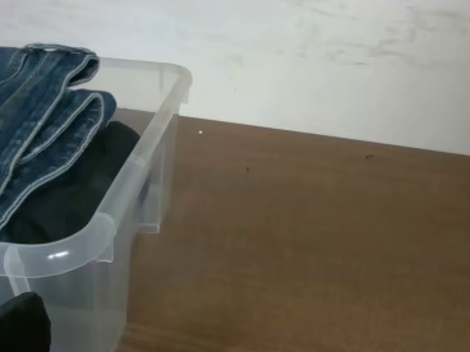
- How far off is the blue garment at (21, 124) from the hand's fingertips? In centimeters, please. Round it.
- 25 centimeters
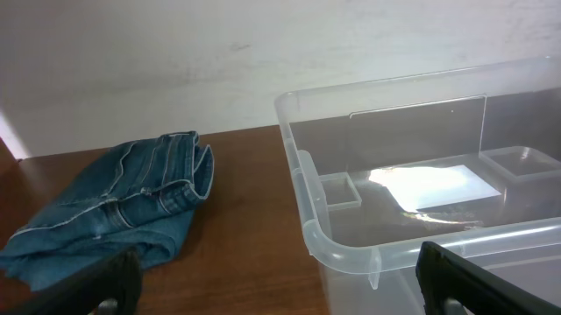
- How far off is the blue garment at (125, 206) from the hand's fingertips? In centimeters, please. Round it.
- 28 centimeters
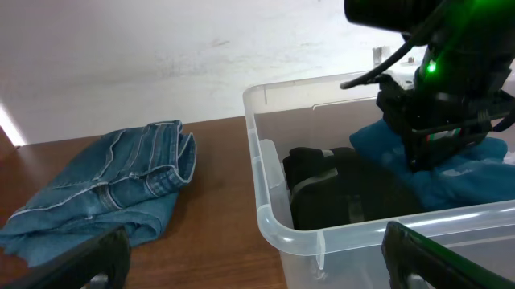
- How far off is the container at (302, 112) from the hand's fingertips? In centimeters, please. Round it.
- 31 centimeters
